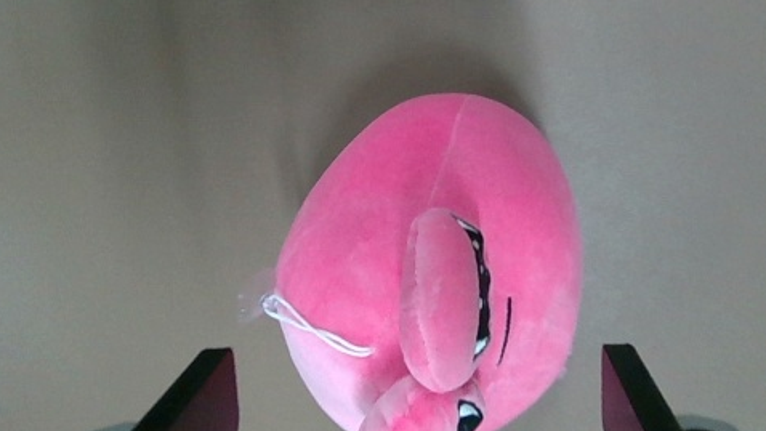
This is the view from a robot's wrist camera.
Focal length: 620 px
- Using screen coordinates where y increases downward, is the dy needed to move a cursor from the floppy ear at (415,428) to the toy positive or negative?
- negative
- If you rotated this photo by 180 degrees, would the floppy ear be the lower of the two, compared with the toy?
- no
